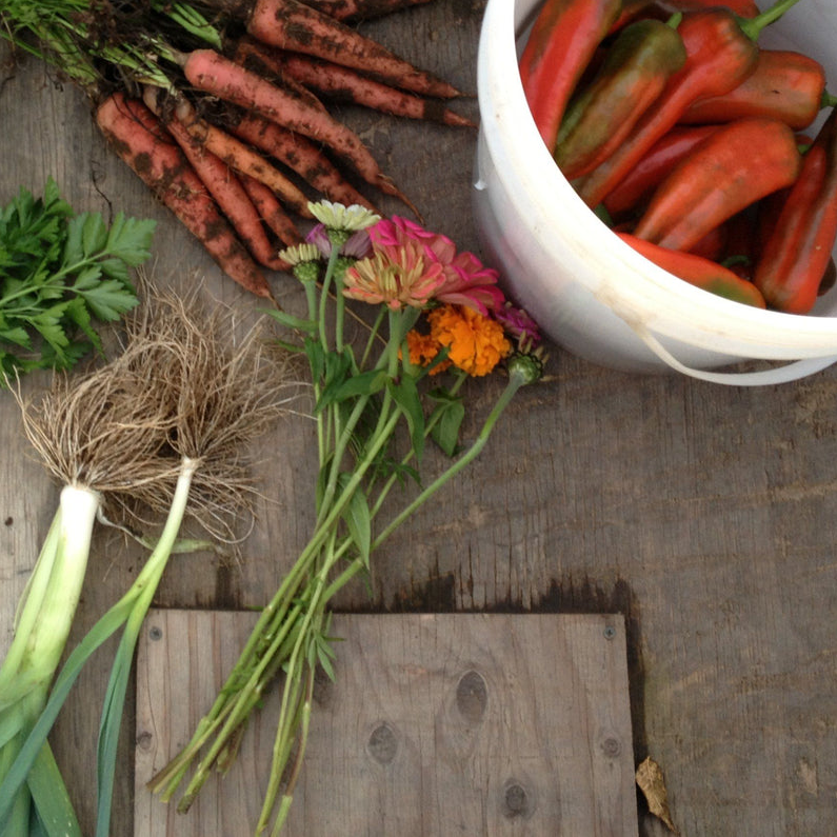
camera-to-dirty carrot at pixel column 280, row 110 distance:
0.90 m
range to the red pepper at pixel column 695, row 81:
0.81 m
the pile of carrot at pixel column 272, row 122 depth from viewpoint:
0.91 m
